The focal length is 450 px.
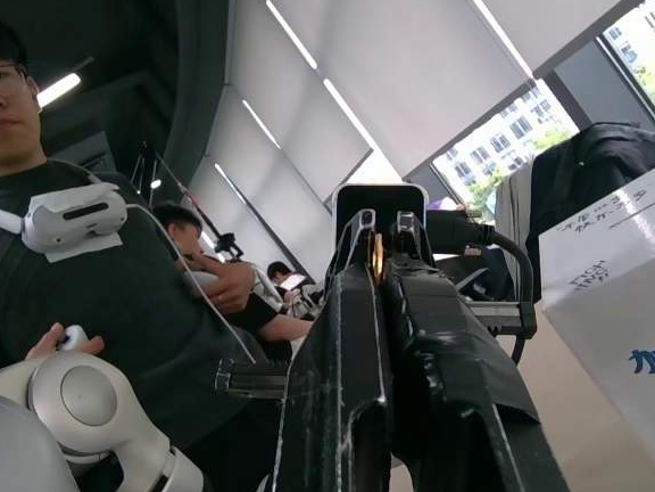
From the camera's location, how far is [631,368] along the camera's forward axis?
0.193 m

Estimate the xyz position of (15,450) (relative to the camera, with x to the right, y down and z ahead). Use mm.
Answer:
(-143, 94, 205)

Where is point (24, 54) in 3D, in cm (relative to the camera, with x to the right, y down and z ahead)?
(-56.4, -35.7, 81.8)

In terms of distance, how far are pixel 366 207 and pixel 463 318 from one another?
0.142 meters

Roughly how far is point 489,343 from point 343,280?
0.083 feet

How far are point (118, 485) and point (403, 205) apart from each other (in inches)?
8.92

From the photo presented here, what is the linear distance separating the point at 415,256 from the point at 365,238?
0.043ft

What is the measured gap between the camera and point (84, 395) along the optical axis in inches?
10.51

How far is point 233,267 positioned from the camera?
2.927 ft

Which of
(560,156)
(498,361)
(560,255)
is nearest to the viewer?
(498,361)

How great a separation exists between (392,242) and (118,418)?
0.243 metres

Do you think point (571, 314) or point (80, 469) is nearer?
point (571, 314)

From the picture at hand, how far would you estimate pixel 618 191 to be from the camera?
0.268 metres

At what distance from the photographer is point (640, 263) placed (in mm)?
181

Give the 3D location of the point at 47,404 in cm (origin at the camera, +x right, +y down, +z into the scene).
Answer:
(-15.4, 8.7, 24.6)

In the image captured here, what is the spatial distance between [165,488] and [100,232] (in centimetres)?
55.1

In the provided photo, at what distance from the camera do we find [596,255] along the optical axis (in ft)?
0.705

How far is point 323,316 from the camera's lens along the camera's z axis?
7.0cm

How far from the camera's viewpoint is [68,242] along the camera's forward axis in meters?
0.690

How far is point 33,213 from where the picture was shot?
25.31 inches

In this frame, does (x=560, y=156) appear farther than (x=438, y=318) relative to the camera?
Yes

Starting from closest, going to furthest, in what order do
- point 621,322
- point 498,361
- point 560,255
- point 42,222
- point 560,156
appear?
point 498,361 < point 621,322 < point 560,255 < point 42,222 < point 560,156

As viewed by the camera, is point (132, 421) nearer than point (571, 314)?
No
